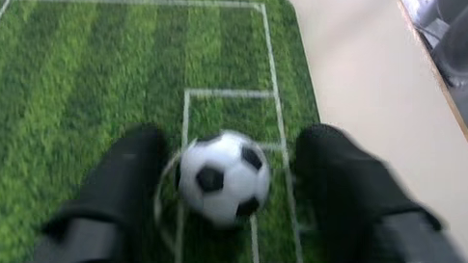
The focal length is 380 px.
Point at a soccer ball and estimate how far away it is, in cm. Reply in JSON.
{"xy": [224, 170], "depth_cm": 8.9}
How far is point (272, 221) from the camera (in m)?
0.096
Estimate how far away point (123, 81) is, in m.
0.129
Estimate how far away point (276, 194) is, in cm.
10.3
